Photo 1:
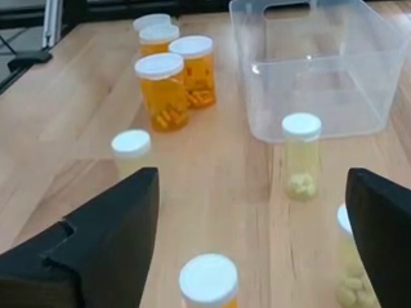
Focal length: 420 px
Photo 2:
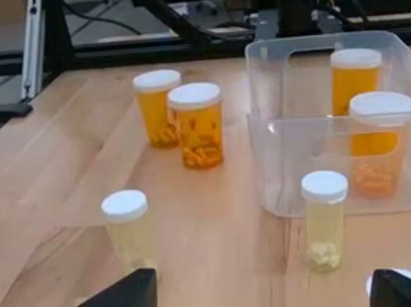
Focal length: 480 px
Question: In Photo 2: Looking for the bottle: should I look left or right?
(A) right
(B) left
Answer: (A) right

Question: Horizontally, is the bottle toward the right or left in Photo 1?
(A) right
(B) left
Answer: (A) right

